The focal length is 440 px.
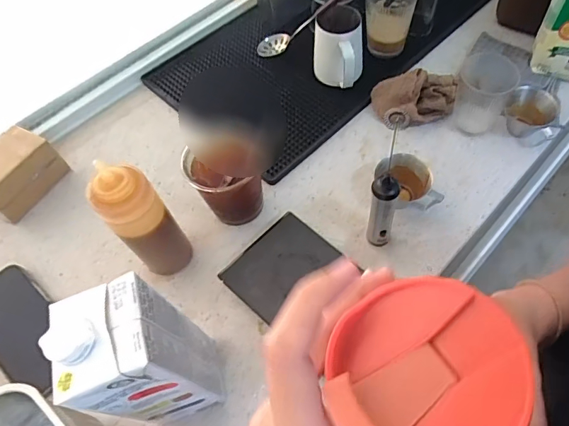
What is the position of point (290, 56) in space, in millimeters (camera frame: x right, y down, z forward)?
(14, -241, 702)

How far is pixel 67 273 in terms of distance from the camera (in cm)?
57.7

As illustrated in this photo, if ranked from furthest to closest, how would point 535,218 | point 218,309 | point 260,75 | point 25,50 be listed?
1. point 535,218
2. point 25,50
3. point 260,75
4. point 218,309

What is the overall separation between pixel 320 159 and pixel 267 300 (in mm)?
223

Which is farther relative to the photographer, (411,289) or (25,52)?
(25,52)

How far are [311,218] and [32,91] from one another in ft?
2.852

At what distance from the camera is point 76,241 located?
591mm

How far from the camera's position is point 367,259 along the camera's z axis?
1.781 feet

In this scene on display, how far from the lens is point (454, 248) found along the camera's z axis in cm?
53.1

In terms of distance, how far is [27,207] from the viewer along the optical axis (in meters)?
0.622

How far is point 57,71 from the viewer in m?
1.109

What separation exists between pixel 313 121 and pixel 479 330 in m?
0.519

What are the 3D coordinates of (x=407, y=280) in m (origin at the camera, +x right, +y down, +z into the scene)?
(0.053, 0.029, 0.182)

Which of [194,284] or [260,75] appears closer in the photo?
[194,284]

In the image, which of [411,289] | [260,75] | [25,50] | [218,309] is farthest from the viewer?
[25,50]

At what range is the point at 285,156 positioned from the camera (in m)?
0.629

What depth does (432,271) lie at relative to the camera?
1.722ft

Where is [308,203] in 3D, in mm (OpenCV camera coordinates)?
(35, -11, 589)

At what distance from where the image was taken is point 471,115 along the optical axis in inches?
24.36

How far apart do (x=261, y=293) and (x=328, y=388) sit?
366 millimetres

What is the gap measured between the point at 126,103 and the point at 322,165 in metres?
0.309

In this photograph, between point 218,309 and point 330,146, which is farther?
point 330,146

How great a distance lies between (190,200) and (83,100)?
228mm
